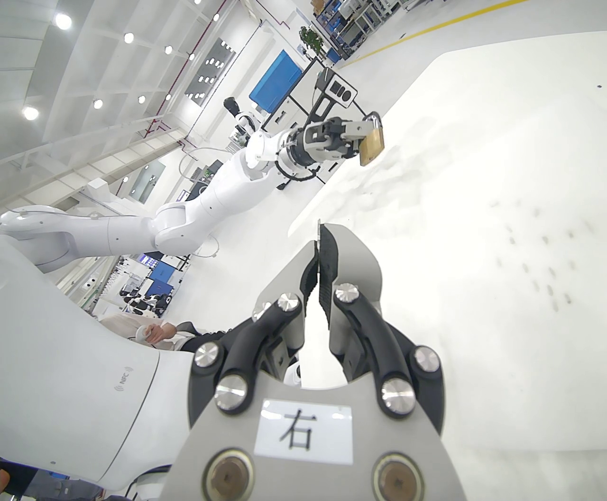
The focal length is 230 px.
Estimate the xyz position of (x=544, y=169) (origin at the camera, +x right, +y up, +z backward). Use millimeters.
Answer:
(240, 68, -211)

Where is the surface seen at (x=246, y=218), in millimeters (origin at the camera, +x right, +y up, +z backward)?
(-1222, 432, -4796)

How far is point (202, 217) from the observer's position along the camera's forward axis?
0.568m

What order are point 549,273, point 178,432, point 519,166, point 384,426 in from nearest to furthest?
point 384,426, point 549,273, point 519,166, point 178,432

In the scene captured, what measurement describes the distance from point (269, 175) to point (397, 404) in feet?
1.760

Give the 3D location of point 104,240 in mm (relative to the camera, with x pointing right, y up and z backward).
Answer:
(-525, -6, -561)

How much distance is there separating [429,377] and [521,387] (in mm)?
146

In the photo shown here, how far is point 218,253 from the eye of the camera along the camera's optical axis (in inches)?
193.92

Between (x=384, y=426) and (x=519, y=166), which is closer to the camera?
(x=384, y=426)

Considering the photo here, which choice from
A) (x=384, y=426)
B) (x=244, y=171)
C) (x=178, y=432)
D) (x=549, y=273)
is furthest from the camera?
(x=244, y=171)

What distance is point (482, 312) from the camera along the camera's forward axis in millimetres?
196

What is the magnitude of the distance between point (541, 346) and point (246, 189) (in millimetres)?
535

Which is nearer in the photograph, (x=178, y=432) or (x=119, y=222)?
(x=178, y=432)

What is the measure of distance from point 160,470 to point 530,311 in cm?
50.9

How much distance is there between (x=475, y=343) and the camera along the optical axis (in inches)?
7.37

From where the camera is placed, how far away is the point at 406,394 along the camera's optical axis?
6.3 centimetres

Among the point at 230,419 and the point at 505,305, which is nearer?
the point at 230,419

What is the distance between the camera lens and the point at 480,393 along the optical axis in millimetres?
164

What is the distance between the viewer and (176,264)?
6.266m

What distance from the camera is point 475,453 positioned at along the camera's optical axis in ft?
0.470

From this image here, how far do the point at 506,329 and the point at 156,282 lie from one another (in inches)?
280.46

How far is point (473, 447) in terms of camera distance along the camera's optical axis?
0.147 metres

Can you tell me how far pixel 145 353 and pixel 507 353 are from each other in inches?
22.02
